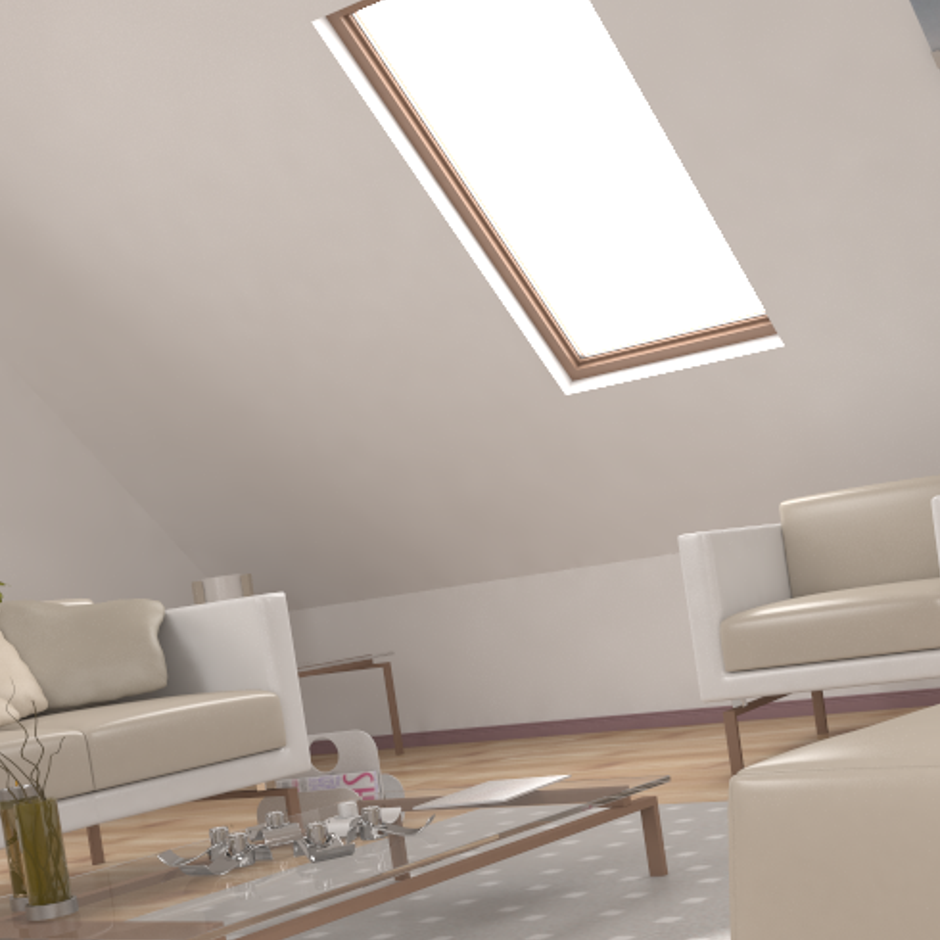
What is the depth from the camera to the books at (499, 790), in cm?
321.4
